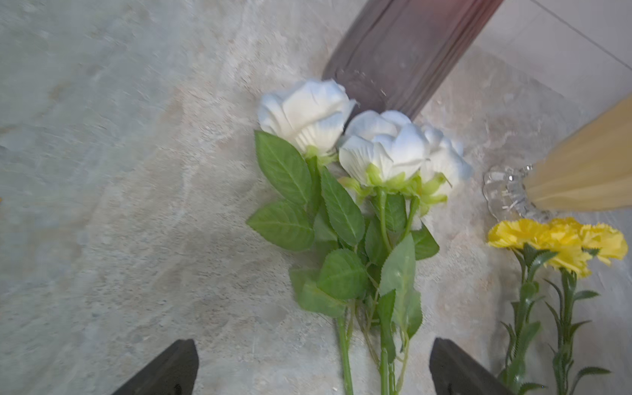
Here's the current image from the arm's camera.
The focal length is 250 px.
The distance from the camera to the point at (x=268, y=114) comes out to 0.188 meters.
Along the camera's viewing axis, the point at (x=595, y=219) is 0.371 meters out.
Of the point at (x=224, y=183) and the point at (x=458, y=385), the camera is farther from the point at (x=224, y=183).
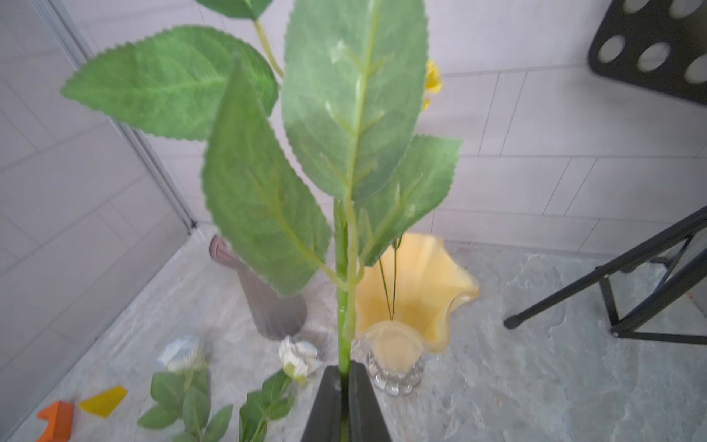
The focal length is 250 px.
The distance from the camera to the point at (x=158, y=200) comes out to 0.726 meters.
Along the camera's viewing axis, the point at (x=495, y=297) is 0.479 meters out.
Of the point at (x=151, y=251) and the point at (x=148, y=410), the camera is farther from the point at (x=151, y=251).
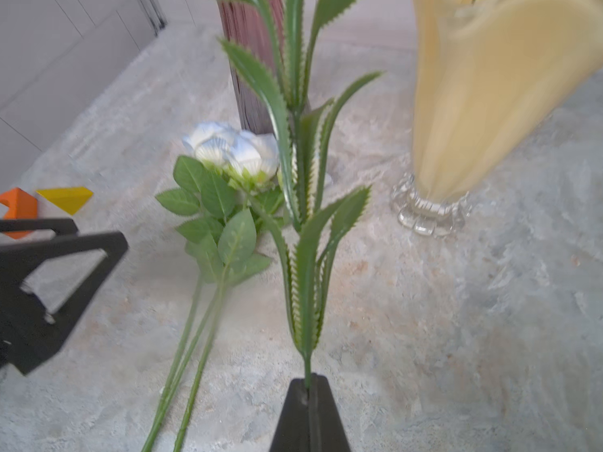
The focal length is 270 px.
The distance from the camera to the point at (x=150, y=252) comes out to 0.366 meters.
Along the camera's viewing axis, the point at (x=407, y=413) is 0.244 meters out.
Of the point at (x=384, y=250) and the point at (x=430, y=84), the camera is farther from the point at (x=384, y=250).
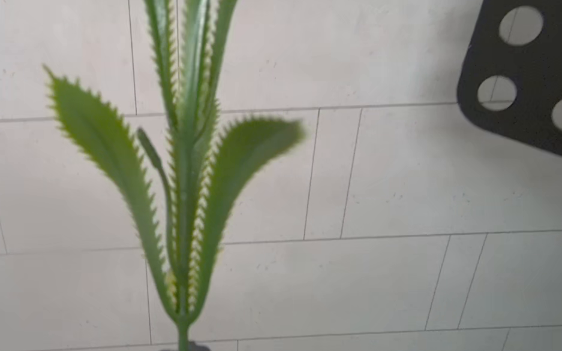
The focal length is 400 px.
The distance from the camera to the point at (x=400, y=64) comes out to 0.352 meters.
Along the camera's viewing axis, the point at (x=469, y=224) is 0.452 meters out.
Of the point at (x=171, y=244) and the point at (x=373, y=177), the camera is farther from the point at (x=373, y=177).
